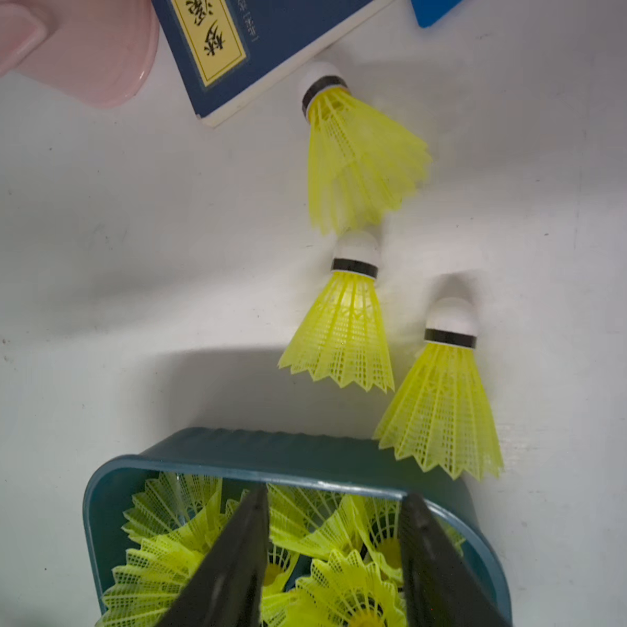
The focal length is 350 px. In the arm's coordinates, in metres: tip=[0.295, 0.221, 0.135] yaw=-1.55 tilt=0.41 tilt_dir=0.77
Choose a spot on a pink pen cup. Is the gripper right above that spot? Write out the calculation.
Pink pen cup: at (64, 49)
Going straight down, the gripper lands at: (377, 385)
Offset right in the picture ~ -0.166 m
Offset up in the picture ~ 0.161 m
Picture right, in the arm's axes = (cos(yaw), sin(yaw)) = (cos(-1.55), sin(-1.55)) = (0.021, -1.000)
Picture up, in the arm's axes = (-sin(yaw), cos(yaw)) = (1.000, 0.021)
Move = offset right * picture right + offset up * picture up = -0.166 * (0.021, -1.000) + 0.161 * (1.000, 0.021) = (0.158, 0.169) m
New position = tip + move = (0.295, 0.221) + (0.158, 0.169) = (0.453, 0.390) m
Length of the move = sqrt(0.158**2 + 0.169**2) = 0.231 m
Lined up (within 0.02 m)? 0.231 >= 0.02, so no
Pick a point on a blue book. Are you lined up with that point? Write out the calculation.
Blue book: at (250, 44)
Going straight down, the gripper lands at: (377, 385)
Offset right in the picture ~ -0.080 m
Offset up in the picture ~ 0.172 m
Picture right, in the arm's axes = (cos(yaw), sin(yaw)) = (cos(-1.55), sin(-1.55)) = (0.021, -1.000)
Picture up, in the arm's axes = (-sin(yaw), cos(yaw)) = (1.000, 0.021)
Move = offset right * picture right + offset up * picture up = -0.080 * (0.021, -1.000) + 0.172 * (1.000, 0.021) = (0.170, 0.084) m
New position = tip + move = (0.295, 0.221) + (0.170, 0.084) = (0.465, 0.305) m
Length of the move = sqrt(0.170**2 + 0.084**2) = 0.190 m
Lined up (within 0.02 m)? 0.190 >= 0.02, so no
